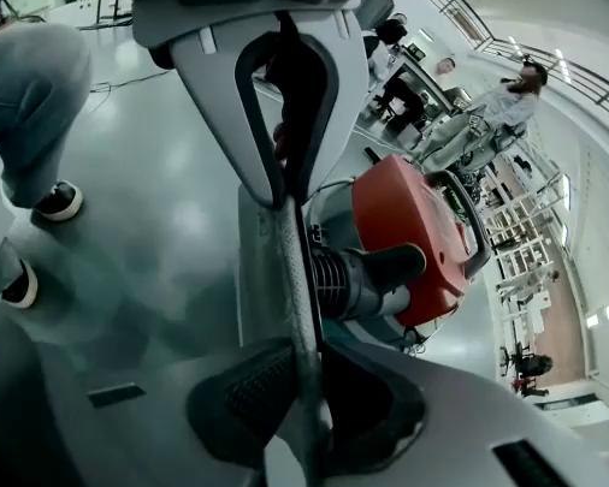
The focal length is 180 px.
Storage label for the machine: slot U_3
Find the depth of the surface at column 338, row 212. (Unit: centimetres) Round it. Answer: Relative to the camera, the surface at column 338, row 212 sits at a depth of 20 centimeters.
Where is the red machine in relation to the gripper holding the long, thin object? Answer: Next to it, on the right
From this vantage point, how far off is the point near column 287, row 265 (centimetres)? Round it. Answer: From the viewpoint of this photo, the point near column 287, row 265 is 10 centimeters away.
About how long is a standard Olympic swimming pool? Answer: An Olympic swimming pool is 50 metres long.
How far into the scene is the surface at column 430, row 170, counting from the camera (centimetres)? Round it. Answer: The distance between the lens and the surface at column 430, row 170 is 139 centimeters.
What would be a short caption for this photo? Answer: Gripper beside a red machine in a busy workspace
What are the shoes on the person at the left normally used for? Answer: They are worn to protect the feet while walking.
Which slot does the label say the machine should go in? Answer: Slot U_3
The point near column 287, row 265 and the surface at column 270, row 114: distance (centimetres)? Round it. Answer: The 3D distance between the point near column 287, row 265 and the surface at column 270, row 114 comes to 103 centimeters.
